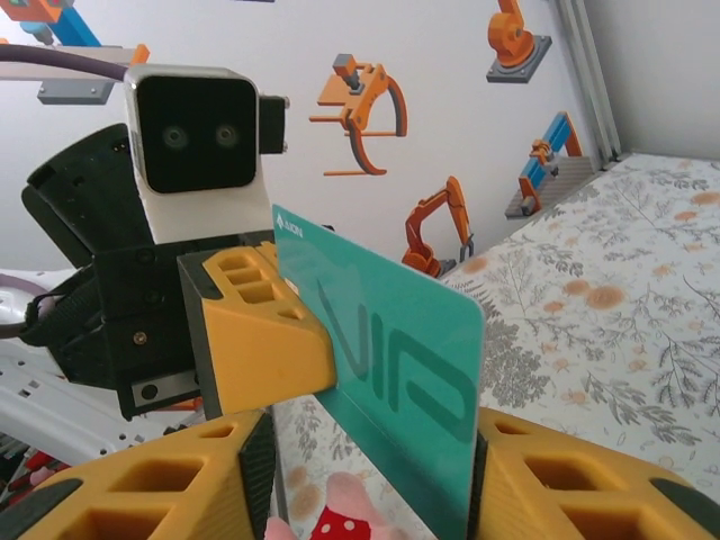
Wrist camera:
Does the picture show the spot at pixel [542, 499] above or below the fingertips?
Below.
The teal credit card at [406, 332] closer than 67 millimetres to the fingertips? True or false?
True.
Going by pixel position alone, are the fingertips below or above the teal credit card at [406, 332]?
Below.
